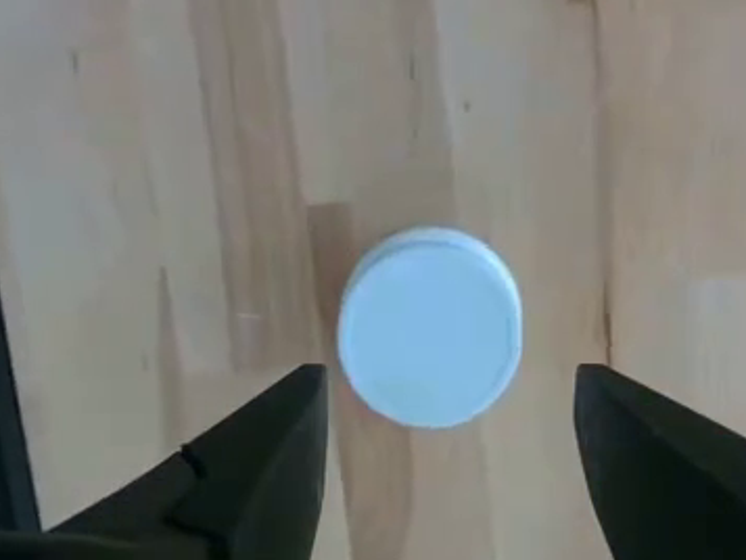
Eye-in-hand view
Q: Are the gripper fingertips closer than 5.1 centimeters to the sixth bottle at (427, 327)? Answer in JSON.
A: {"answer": true}
